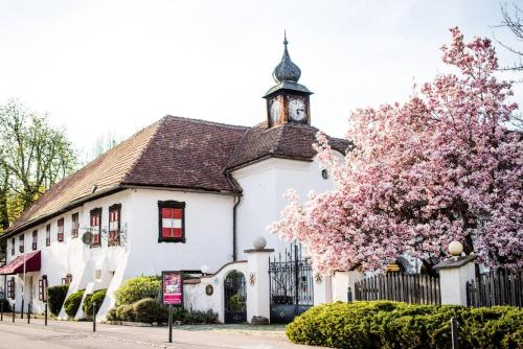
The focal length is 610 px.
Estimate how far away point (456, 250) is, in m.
12.156
